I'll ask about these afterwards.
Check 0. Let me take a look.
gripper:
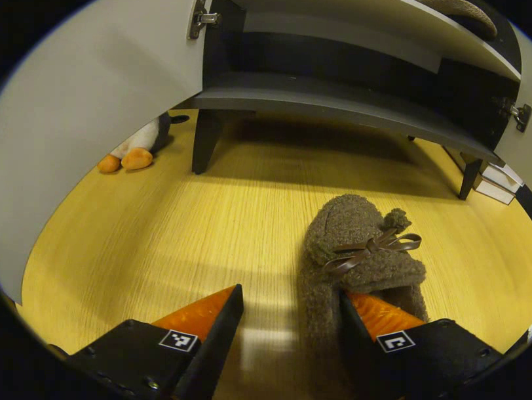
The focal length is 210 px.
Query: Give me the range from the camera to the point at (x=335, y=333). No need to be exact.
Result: 10 centimeters.
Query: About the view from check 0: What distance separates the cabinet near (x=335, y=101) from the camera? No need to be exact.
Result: 23 centimeters.
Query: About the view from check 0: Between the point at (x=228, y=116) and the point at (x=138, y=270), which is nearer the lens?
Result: The point at (x=138, y=270).
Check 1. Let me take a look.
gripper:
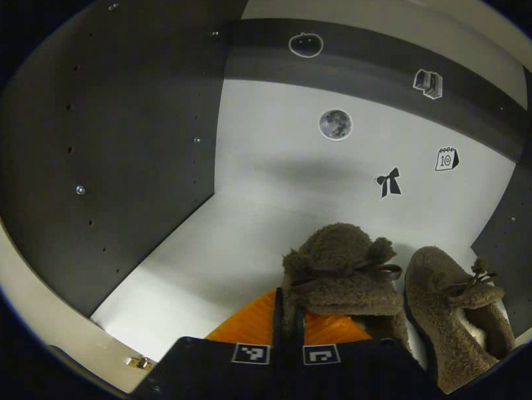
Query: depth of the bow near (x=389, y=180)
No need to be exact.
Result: 25 centimeters.
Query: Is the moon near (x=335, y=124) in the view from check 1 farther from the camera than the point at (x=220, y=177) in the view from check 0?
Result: No.
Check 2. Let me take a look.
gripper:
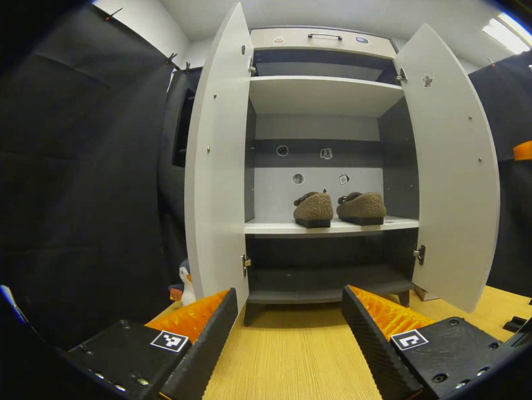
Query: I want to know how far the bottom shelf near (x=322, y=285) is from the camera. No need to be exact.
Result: 55 centimeters.
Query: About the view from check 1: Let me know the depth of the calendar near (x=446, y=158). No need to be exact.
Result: 20 centimeters.
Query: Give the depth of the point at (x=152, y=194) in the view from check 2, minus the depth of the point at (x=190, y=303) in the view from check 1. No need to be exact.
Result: 83 centimeters.
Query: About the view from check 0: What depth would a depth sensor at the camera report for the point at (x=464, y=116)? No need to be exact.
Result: 24 centimeters.
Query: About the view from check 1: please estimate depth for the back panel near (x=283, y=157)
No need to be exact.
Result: 27 centimeters.
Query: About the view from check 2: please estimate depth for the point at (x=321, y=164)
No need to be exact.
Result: 74 centimeters.
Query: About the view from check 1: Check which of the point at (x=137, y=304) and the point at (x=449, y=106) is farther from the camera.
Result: The point at (x=449, y=106).
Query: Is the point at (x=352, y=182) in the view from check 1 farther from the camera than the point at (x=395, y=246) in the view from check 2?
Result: No.
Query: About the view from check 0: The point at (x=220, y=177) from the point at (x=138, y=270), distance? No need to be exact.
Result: 18 centimeters.
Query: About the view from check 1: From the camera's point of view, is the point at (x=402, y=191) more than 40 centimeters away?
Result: No.
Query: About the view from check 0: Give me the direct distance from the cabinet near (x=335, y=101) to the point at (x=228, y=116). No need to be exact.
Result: 14 centimeters.
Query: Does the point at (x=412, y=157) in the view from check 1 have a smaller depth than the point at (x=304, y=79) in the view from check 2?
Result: Yes.
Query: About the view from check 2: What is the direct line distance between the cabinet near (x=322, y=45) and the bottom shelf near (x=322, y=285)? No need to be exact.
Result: 85 centimeters.
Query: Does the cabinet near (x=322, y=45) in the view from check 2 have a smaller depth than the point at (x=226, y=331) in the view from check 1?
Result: No.
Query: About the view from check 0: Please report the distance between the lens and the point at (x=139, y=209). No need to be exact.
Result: 24 centimeters.
